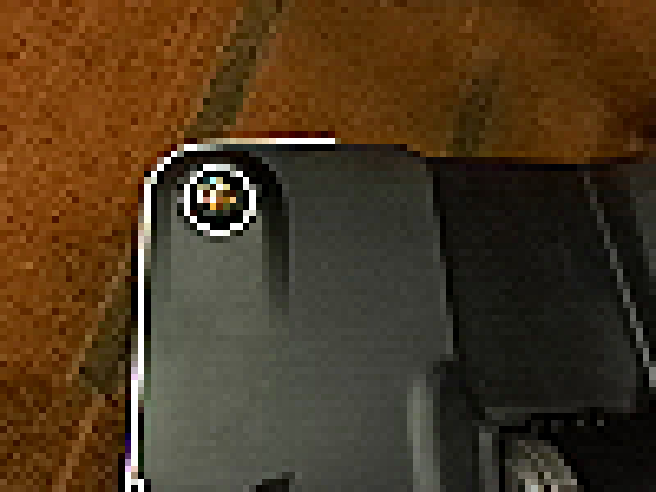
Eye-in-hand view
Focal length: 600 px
farther object (the spot at pixel (239, 121) | the spot at pixel (410, 416)): The spot at pixel (239, 121).
nearest pick (the spot at pixel (416, 318), the spot at pixel (488, 127)): The spot at pixel (416, 318).
the spot at pixel (95, 82) depth from viewpoint: 30.1 inches.
range to the spot at pixel (646, 390): 19.0 inches.
